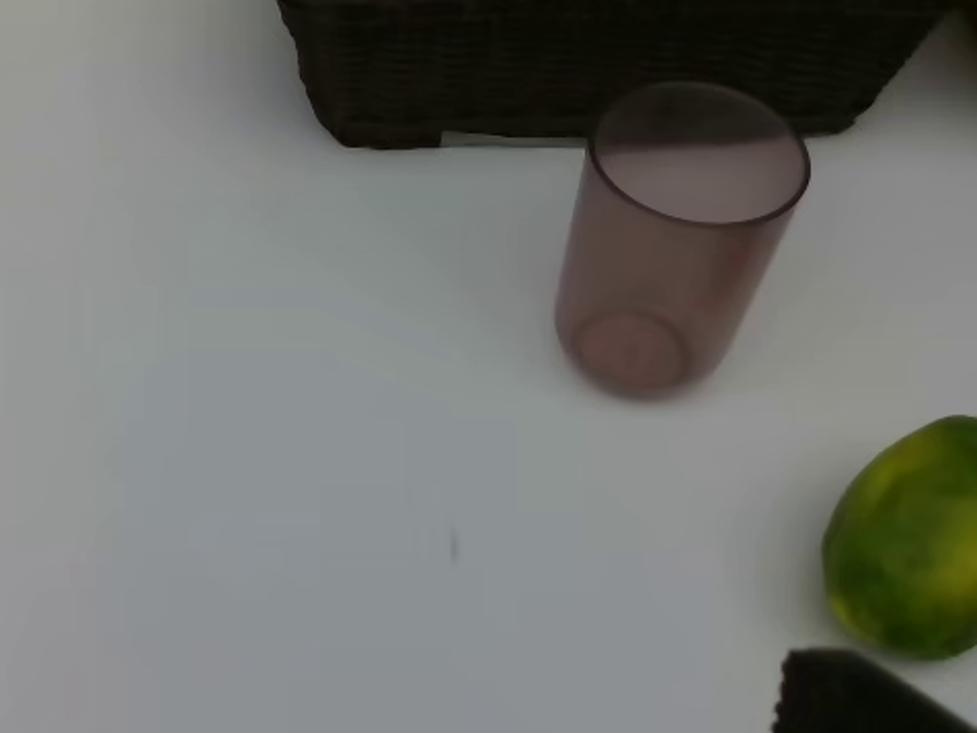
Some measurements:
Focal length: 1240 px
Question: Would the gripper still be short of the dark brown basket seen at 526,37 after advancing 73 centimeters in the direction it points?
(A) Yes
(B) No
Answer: B

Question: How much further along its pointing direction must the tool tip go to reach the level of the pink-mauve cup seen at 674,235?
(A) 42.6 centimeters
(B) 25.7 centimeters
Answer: B

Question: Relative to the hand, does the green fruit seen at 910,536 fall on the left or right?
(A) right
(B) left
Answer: A

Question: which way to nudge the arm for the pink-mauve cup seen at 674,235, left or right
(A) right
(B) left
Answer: A

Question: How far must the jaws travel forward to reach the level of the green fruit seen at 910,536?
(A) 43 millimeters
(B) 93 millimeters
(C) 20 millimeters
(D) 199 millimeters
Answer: D

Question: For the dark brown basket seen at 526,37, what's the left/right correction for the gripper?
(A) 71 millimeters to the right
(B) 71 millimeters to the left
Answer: A

